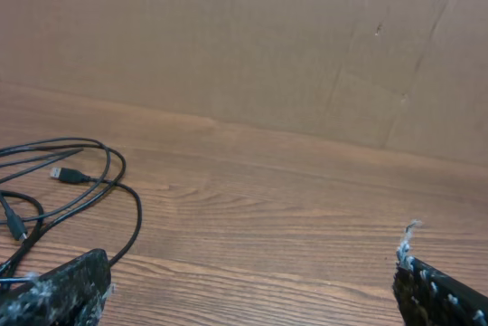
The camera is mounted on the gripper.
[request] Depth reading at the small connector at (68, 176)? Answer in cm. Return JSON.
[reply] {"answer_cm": 36.2}
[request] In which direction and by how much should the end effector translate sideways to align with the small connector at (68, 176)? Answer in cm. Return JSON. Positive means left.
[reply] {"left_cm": 23.4}
